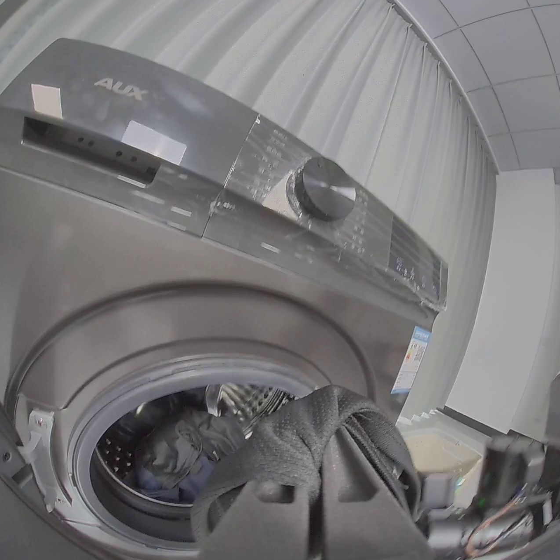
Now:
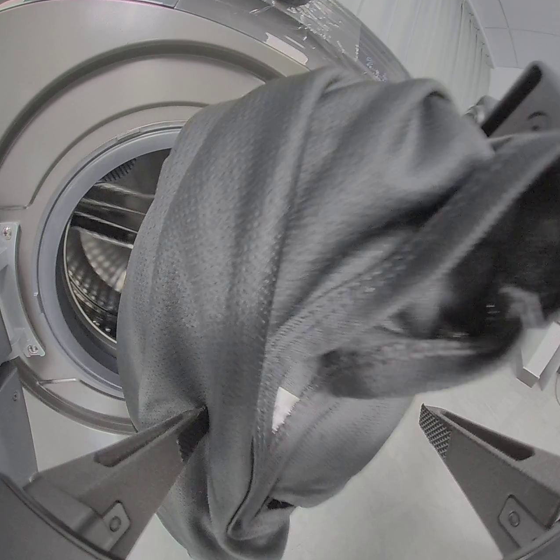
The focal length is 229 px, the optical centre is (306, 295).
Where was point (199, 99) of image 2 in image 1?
[230, 336]
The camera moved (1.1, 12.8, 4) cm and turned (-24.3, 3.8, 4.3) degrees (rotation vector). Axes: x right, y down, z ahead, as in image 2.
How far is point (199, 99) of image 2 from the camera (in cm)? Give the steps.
Same point in image 1: (230, 336)
Lens distortion: too large to triangulate
Estimated depth ≈ 14.7 cm
